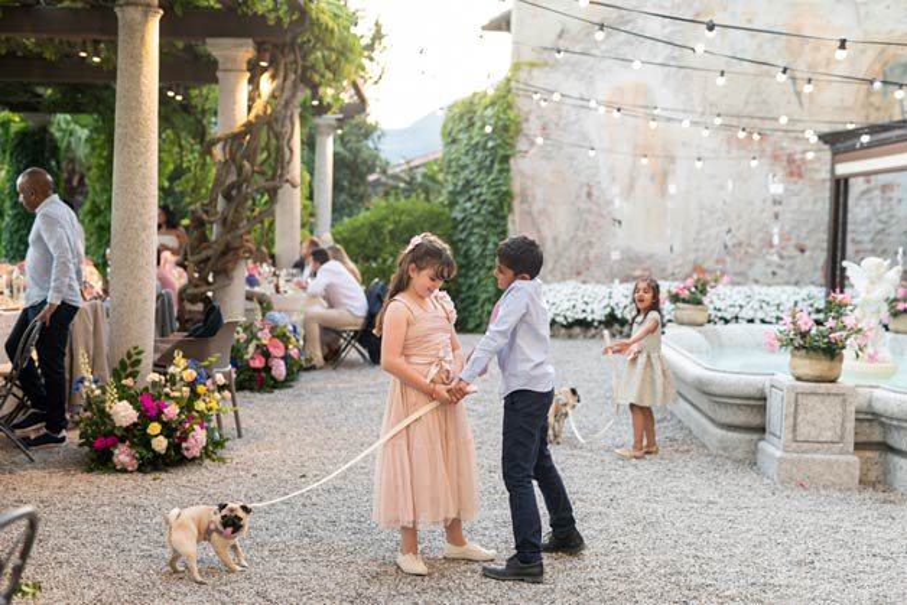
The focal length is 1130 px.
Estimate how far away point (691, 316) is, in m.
10.98
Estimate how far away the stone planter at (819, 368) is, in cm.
677.0
